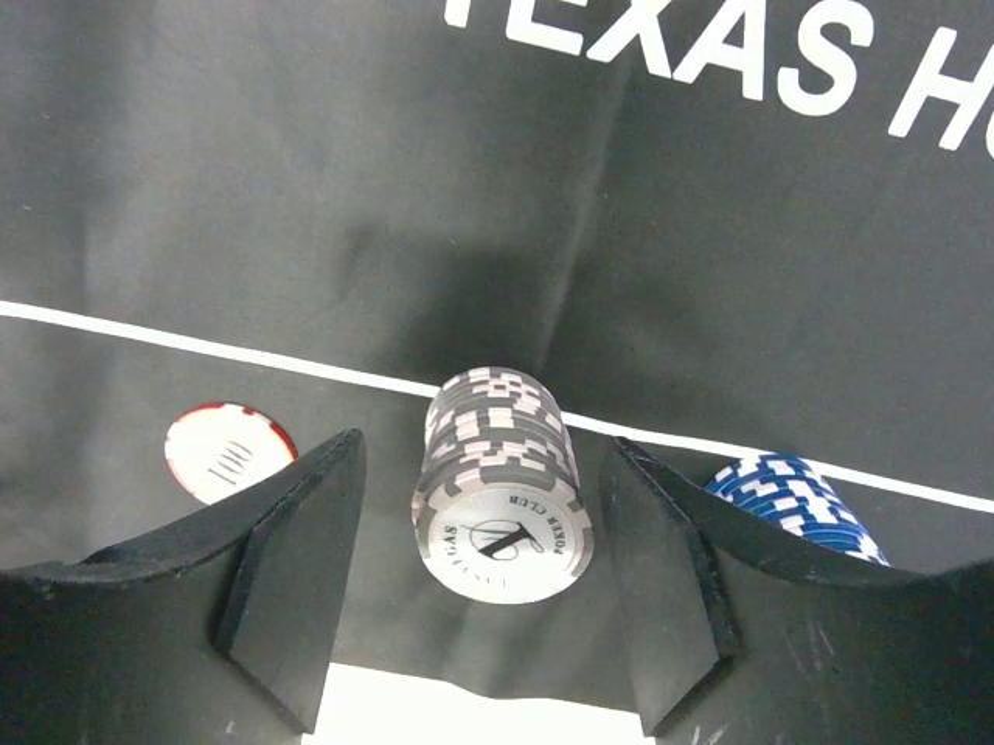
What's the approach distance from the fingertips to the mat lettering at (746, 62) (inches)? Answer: 2.2in
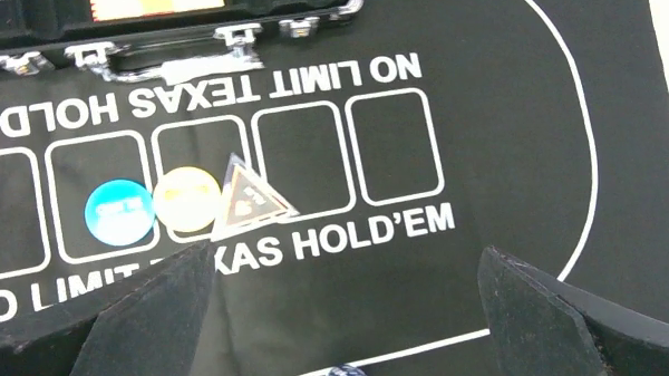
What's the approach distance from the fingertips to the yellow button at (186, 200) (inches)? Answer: 5.5in
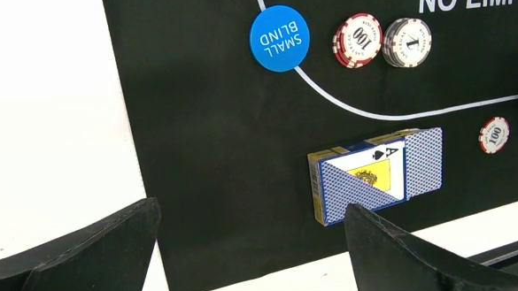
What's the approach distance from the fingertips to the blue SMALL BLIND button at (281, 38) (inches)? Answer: 6.9in
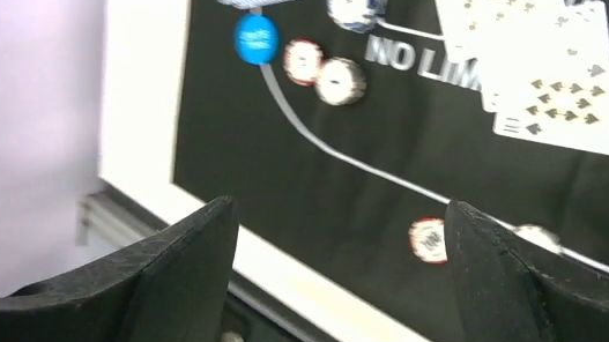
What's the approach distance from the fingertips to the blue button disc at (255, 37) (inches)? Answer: 12.2in
